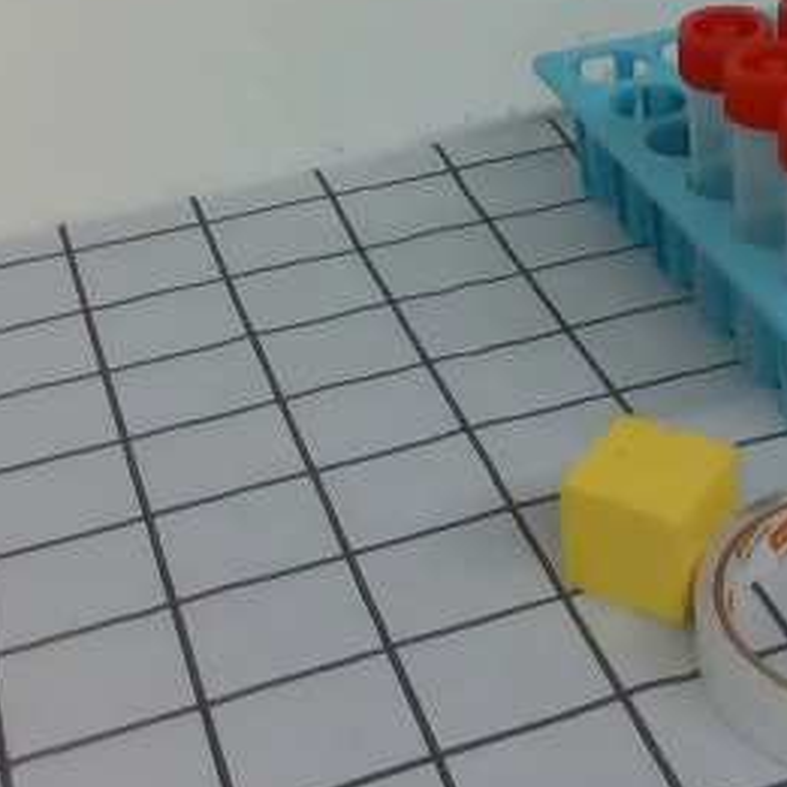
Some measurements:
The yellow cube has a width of 4.0 cm.
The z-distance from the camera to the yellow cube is 46.1 cm.
